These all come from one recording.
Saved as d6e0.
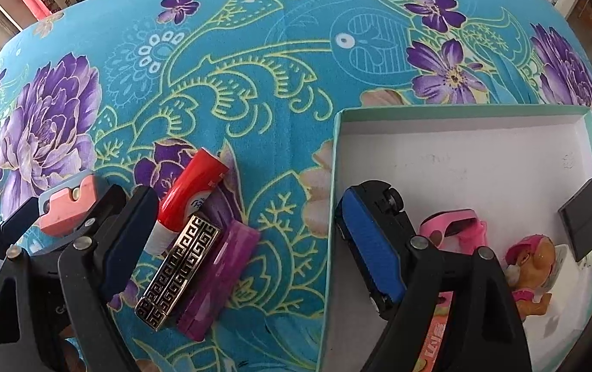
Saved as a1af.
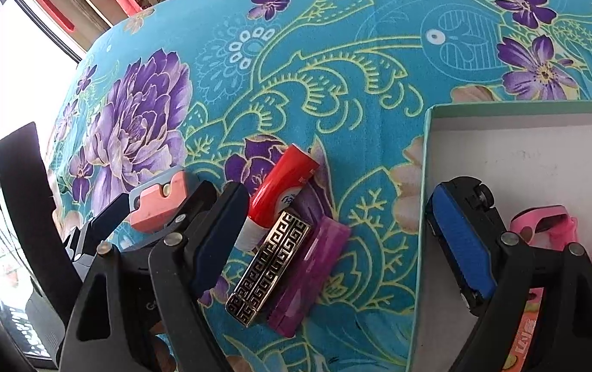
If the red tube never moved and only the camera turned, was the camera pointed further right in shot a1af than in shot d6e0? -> no
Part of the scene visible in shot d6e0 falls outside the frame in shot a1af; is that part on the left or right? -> right
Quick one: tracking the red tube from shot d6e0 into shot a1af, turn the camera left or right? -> right
